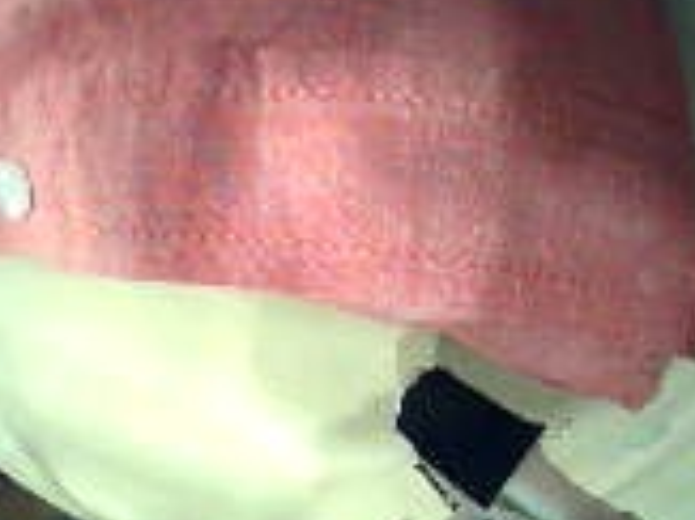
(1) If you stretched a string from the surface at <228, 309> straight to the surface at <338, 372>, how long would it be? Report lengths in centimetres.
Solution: 3.2 cm
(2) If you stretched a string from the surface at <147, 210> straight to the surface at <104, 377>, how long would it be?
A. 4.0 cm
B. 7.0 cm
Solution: B
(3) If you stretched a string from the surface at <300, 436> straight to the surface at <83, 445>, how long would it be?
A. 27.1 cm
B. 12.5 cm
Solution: B
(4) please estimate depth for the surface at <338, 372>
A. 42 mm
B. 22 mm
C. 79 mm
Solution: C
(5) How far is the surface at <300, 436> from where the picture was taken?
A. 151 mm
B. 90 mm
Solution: B
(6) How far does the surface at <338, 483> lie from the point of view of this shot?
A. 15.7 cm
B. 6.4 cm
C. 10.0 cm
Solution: C
